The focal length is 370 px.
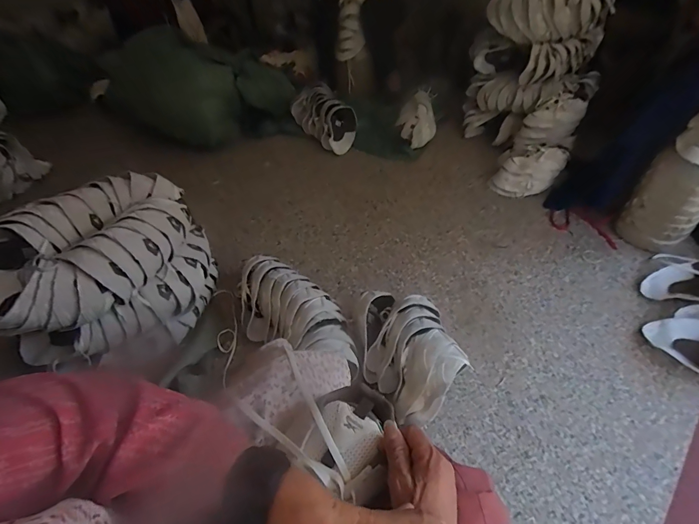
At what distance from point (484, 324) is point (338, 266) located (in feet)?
1.554

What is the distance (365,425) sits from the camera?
1.374 ft

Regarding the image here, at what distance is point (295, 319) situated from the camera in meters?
0.925

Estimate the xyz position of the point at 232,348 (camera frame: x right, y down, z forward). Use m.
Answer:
(-0.319, 0.235, 1.011)

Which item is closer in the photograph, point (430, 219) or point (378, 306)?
point (378, 306)

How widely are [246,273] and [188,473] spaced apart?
83.9 cm

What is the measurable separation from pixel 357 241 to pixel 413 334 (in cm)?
46.9

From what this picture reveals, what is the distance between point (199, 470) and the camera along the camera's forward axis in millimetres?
267

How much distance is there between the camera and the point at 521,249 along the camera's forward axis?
121.5 cm

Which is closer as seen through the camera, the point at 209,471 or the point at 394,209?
the point at 209,471

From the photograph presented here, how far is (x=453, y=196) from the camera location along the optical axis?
1.410 meters

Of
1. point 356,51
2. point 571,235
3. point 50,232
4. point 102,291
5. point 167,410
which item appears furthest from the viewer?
point 356,51

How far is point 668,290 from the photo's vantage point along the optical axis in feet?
3.486

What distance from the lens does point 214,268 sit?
1.103 meters

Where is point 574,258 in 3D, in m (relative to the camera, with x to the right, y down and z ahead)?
(0.713, -0.010, 1.173)

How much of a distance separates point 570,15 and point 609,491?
1563mm

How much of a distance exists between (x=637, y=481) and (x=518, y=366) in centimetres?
30.6

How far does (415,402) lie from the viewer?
2.576 feet

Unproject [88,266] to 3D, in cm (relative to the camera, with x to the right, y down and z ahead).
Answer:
(-54.4, 0.9, 77.1)

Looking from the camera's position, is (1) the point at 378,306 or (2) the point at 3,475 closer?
(2) the point at 3,475

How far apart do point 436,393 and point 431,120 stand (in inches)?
46.93

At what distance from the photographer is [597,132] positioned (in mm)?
1582

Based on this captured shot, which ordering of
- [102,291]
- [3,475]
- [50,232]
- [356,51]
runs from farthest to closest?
1. [356,51]
2. [50,232]
3. [102,291]
4. [3,475]
